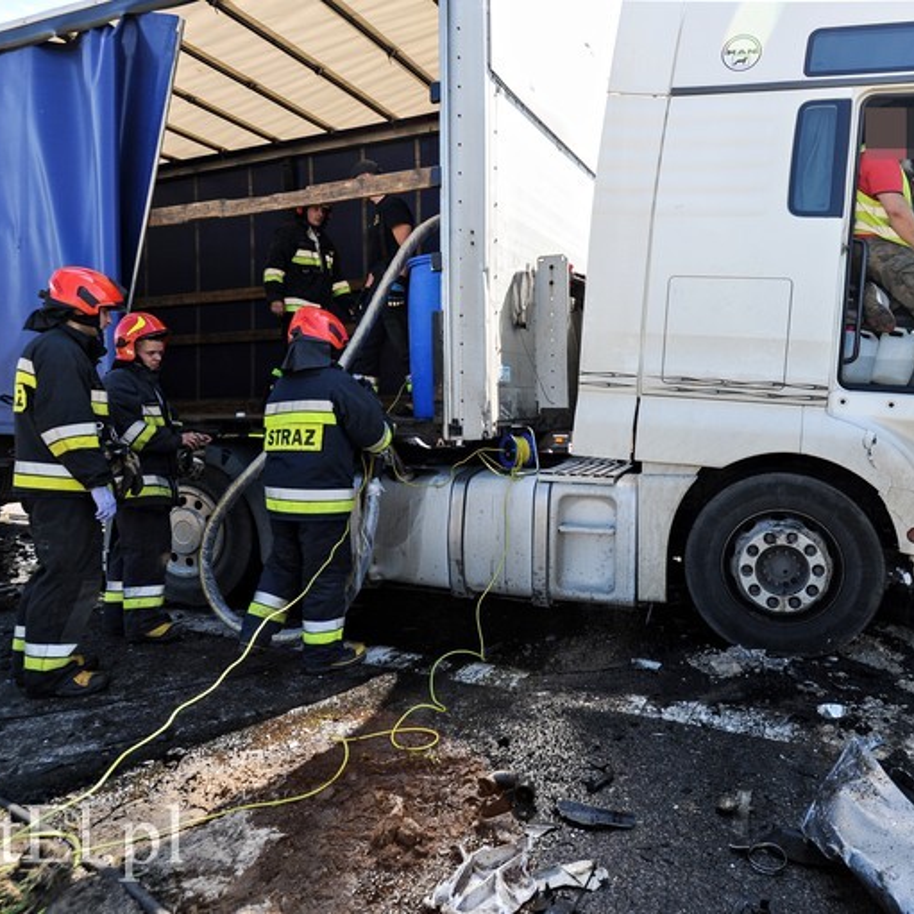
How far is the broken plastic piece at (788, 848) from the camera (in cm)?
212.3
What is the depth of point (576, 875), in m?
1.99
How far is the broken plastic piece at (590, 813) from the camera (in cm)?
228.8
